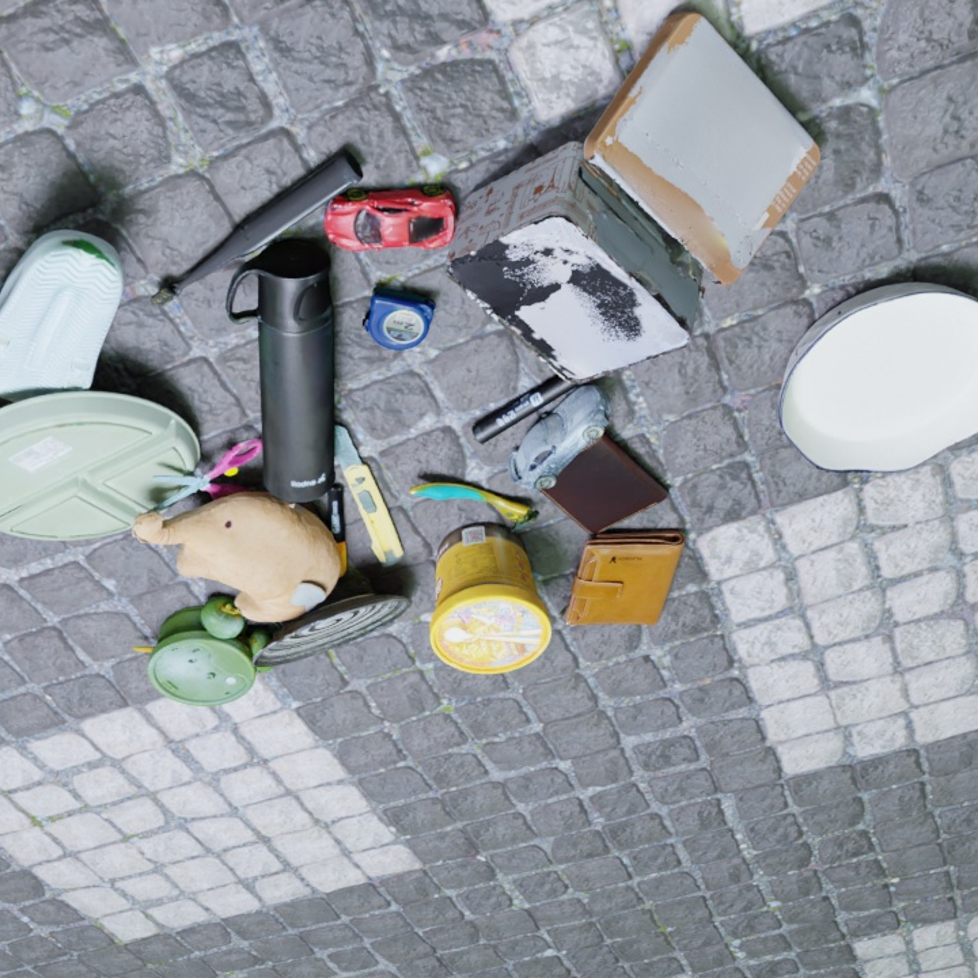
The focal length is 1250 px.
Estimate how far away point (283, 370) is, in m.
1.054
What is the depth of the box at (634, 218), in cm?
96.1
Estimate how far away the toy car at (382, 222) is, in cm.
100.4
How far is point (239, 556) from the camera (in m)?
1.169
